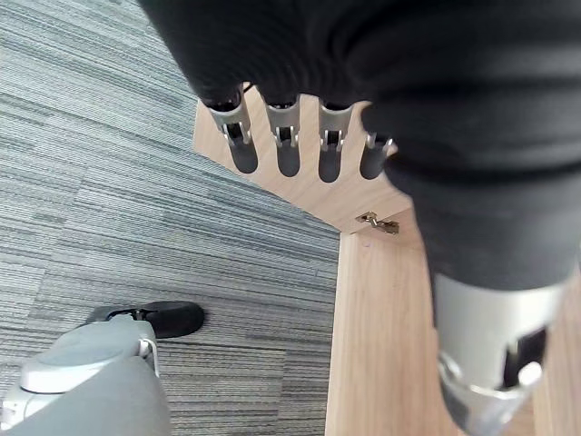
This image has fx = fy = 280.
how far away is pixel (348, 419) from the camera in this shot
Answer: ~0.531 m.
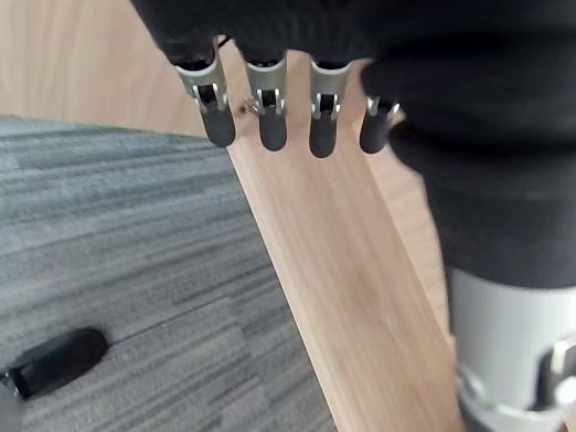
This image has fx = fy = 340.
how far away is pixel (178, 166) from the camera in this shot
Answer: ~0.600 m.
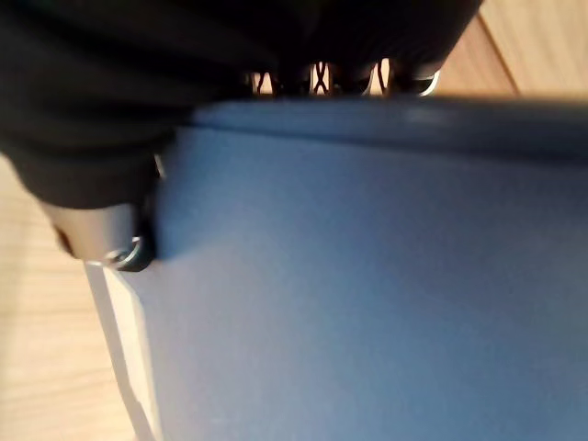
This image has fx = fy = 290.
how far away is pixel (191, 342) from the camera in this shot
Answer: ~0.104 m.
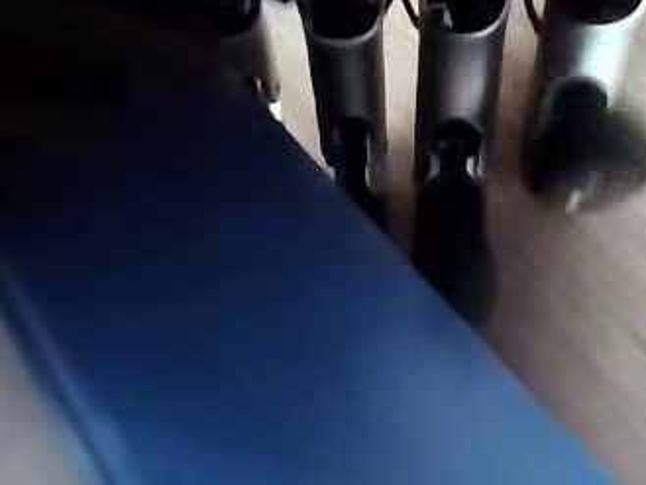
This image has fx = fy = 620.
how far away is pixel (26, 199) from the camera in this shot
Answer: ~0.090 m.
